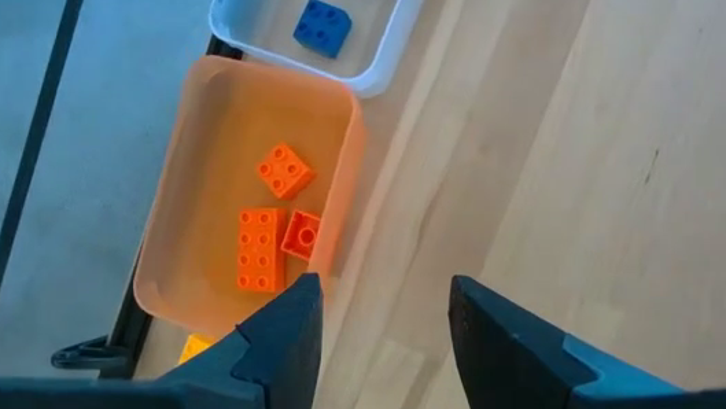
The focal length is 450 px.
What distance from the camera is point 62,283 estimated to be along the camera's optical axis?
4.511 feet

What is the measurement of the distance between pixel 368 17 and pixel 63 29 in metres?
1.55

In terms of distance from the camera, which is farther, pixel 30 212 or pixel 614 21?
pixel 30 212

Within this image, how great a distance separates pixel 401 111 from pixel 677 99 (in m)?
0.18

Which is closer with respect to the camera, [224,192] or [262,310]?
[262,310]

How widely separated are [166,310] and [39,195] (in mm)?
1418

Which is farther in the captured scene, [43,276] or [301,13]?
[43,276]

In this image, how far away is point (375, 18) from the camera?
0.35m

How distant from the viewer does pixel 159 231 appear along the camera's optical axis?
335mm

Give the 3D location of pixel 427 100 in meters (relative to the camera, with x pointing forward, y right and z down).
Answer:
(0.335, 0.047, -0.077)

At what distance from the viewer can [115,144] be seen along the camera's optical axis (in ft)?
4.46

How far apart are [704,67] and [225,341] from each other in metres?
0.34

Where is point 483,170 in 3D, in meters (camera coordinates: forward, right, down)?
(0.322, 0.086, -0.024)

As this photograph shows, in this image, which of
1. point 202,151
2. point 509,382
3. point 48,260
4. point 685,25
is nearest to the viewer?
point 509,382

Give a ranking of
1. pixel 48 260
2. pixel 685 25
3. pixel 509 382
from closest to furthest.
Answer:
1. pixel 509 382
2. pixel 685 25
3. pixel 48 260

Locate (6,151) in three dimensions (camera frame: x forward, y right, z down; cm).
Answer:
(148.2, -123.7, -18.4)

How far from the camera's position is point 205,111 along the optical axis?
0.35m

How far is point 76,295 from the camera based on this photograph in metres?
1.36

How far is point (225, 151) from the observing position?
36.8cm

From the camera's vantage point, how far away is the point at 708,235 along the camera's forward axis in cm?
28.4

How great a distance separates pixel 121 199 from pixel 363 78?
129.9cm

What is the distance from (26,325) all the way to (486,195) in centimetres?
167.0

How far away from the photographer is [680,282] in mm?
286
